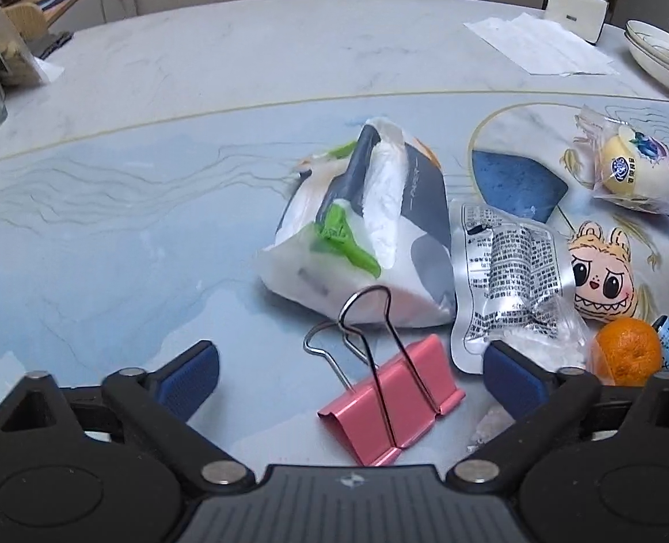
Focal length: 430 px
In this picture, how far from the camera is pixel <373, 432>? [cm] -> 15.1
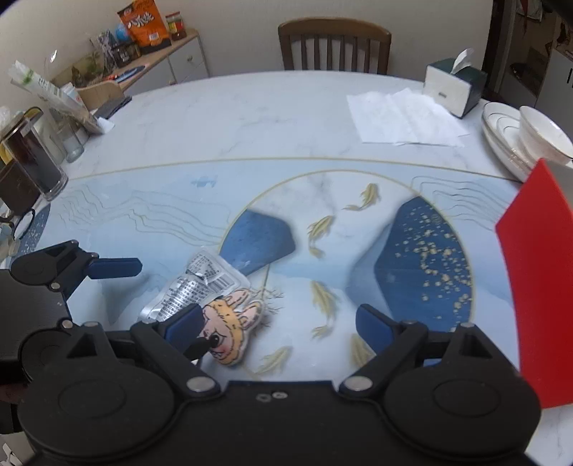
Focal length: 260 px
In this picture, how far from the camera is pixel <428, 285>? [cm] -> 21.3
